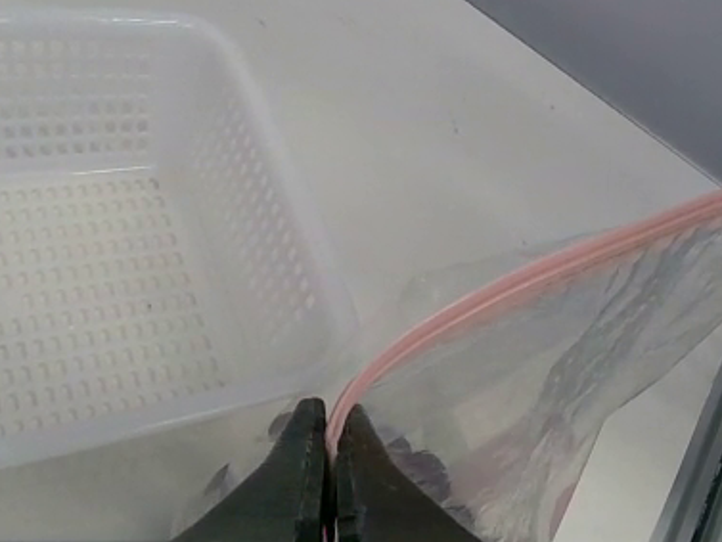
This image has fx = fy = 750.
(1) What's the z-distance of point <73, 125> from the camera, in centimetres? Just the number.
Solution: 47.7
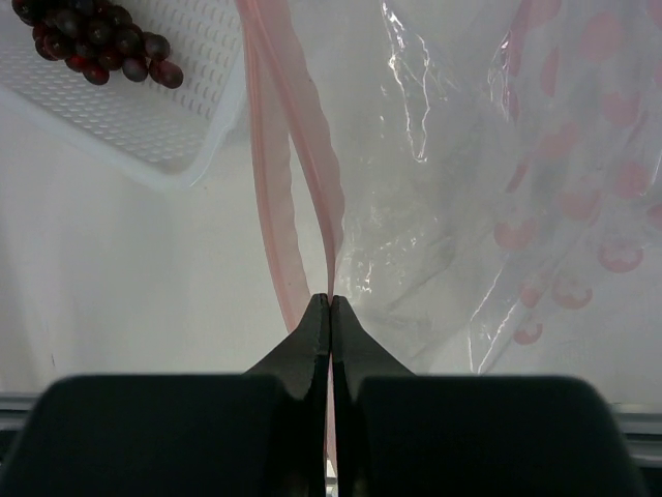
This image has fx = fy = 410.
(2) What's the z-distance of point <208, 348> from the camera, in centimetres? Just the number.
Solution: 41.5
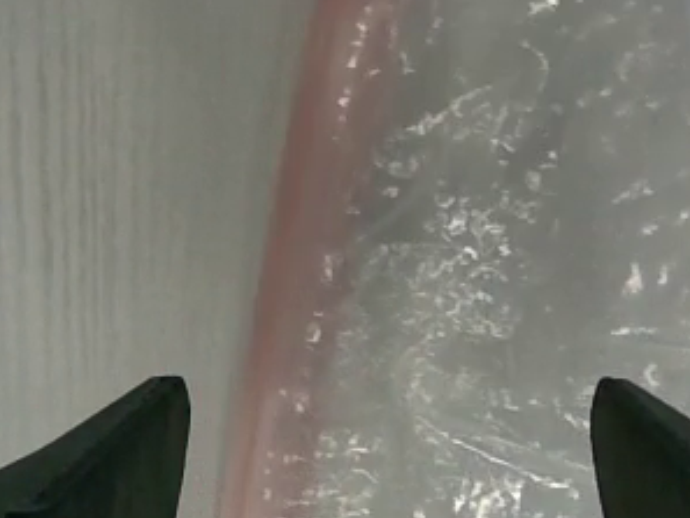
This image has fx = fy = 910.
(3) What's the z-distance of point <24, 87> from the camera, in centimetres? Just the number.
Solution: 18.5
